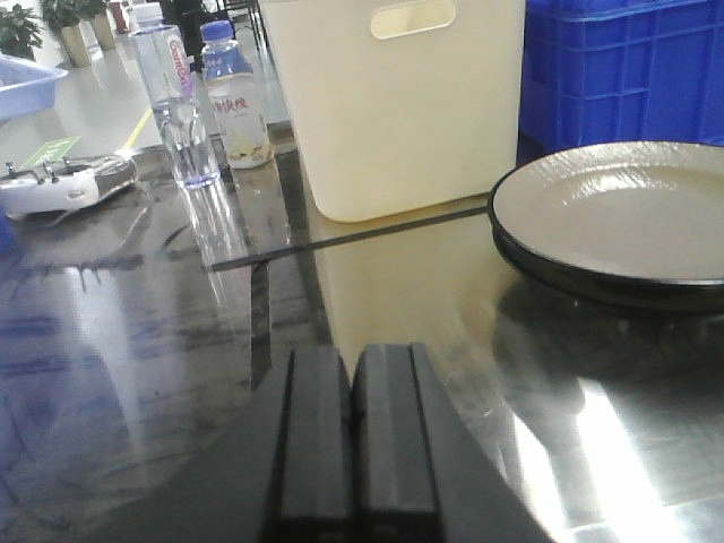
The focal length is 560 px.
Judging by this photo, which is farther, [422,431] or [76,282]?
[76,282]

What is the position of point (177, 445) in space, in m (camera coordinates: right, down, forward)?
(-0.111, 0.127, 0.364)

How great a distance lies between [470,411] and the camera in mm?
350

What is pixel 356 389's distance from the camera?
9.8 centimetres

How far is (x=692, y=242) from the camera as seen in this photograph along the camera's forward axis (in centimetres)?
40.0

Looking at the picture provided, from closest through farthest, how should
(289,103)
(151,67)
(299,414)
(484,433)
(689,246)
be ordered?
(299,414) < (484,433) < (689,246) < (289,103) < (151,67)

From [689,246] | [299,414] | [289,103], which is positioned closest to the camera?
[299,414]

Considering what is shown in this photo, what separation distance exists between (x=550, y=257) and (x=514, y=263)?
4.0 cm

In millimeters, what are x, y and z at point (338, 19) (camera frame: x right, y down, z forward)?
(-8, -194, 473)

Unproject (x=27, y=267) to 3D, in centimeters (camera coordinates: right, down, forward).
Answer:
(-35.1, 2.0, 61.5)

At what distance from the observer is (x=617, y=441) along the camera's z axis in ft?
1.038

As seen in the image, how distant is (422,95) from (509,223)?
175 millimetres

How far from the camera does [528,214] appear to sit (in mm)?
438

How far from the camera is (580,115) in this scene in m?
0.567

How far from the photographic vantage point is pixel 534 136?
67.7 centimetres

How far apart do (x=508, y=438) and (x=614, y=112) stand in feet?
1.262

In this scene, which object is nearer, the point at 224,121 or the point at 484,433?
the point at 484,433

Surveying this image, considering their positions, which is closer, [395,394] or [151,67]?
[395,394]

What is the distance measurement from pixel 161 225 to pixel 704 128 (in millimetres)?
610

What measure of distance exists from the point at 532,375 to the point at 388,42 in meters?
0.304

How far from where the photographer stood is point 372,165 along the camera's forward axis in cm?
55.3

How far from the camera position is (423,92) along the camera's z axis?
522 millimetres

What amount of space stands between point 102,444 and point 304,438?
0.346m
